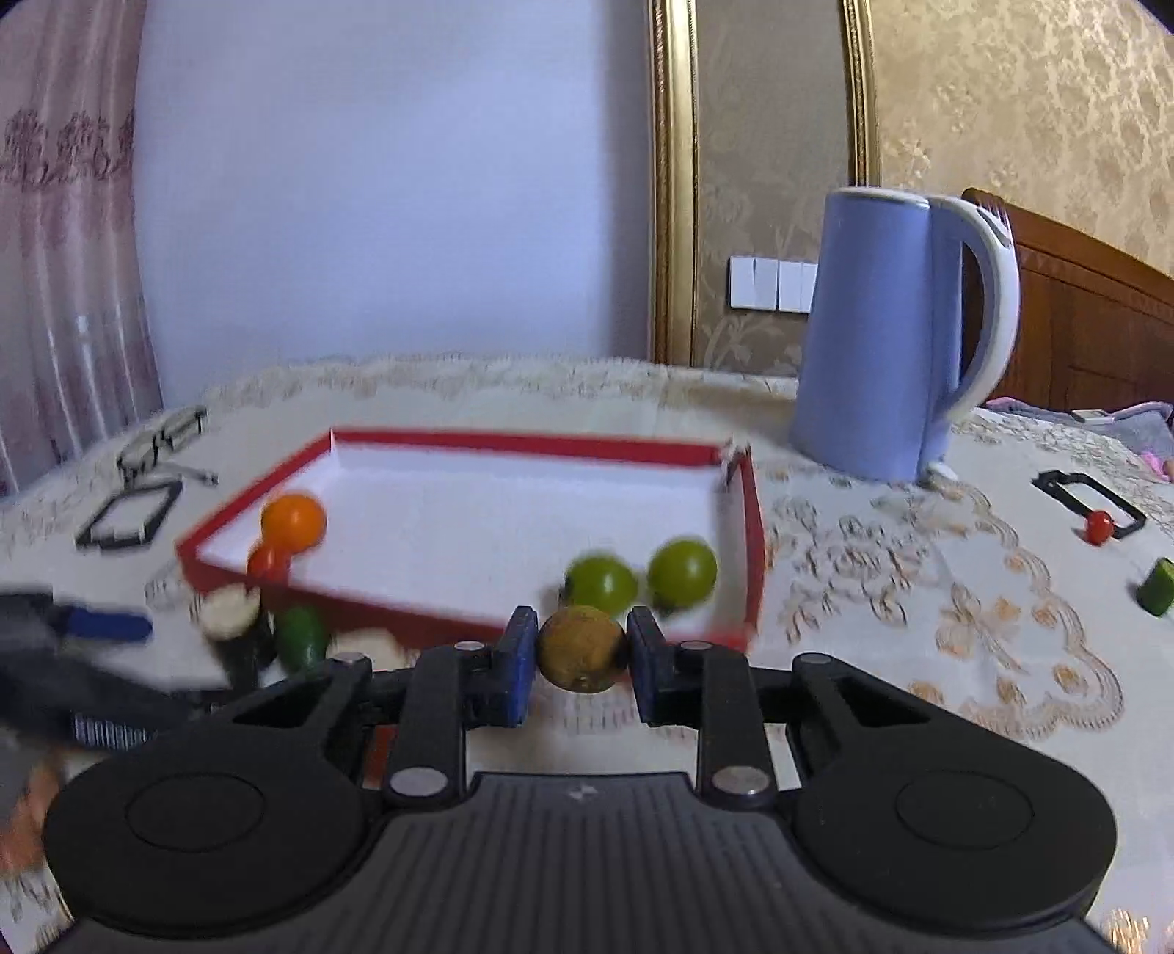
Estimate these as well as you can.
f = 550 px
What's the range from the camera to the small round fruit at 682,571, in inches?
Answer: 9.8
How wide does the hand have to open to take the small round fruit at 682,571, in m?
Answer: 0.033
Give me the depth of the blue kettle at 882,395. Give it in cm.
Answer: 36.6
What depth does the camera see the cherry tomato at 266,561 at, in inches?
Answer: 10.5
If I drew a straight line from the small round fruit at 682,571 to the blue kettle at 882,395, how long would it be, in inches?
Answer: 9.5
